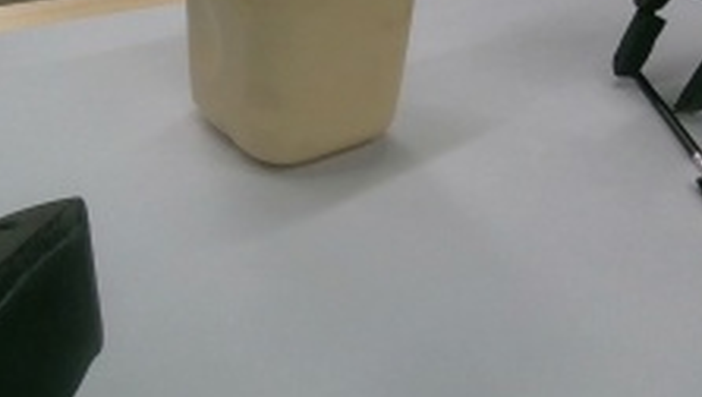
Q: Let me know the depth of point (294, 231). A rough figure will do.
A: Point (294, 231) appears at a camera distance of 11 in.
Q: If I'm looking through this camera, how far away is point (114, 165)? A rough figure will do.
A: Point (114, 165) appears at a camera distance of 12 in.
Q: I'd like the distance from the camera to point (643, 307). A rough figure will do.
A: Point (643, 307) is at a depth of 10 in.
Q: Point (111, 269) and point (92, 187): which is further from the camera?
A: Seen from the camera, of point (111, 269) and point (92, 187) the further one is point (92, 187).
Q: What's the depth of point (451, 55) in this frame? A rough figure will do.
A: From the lens, point (451, 55) is about 17 in away.
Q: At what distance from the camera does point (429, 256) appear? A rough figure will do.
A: Point (429, 256) sits 11 in from the camera.
